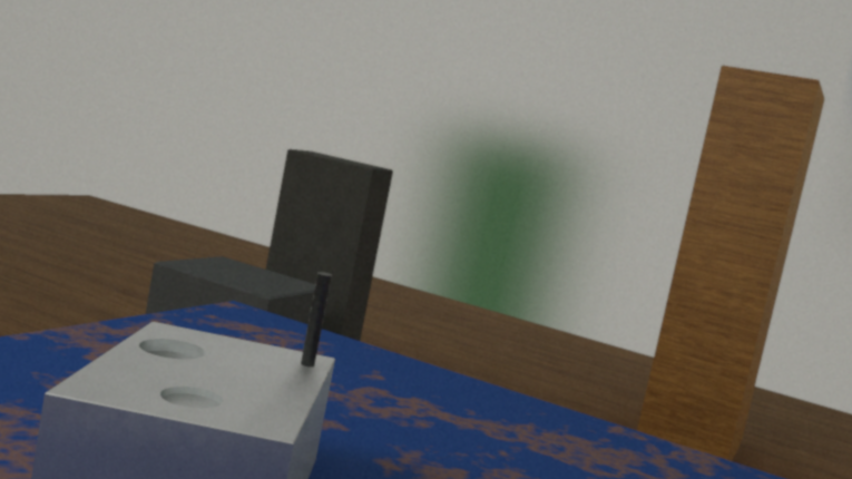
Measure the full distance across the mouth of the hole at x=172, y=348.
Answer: 3.4 cm
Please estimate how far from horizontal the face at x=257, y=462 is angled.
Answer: 90°
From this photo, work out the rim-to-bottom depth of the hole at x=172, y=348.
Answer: 0.7 cm
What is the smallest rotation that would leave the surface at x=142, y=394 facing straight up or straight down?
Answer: 0°
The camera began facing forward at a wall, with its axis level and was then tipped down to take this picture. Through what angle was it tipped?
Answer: 7°
